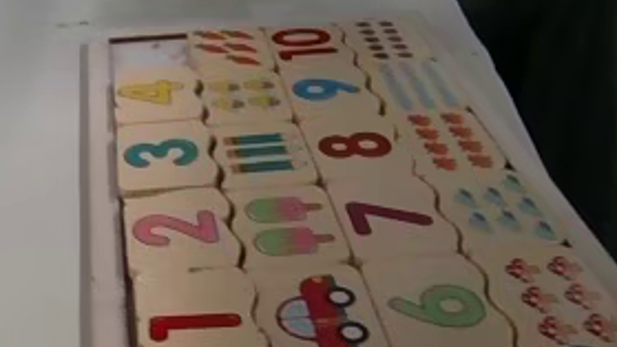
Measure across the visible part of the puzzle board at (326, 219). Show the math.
True size ≈ 12.9 cm
Opposite edges: (89, 237), (565, 202)
Size in pixels = sqrt((565 - 89)^2 + (237 - 202)^2) = 477 px
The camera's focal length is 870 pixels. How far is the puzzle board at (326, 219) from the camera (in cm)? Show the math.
Depth = focal length * true size / size in pixels = 870 * 12.9 / 477 = 23.5 cm
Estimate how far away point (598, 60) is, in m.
0.915
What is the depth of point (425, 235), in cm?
22.2
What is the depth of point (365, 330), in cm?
19.6
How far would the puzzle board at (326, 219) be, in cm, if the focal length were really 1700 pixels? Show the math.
Depth = focal length * true size / size in pixels = 1700 * 12.9 / 477 = 46.0 cm
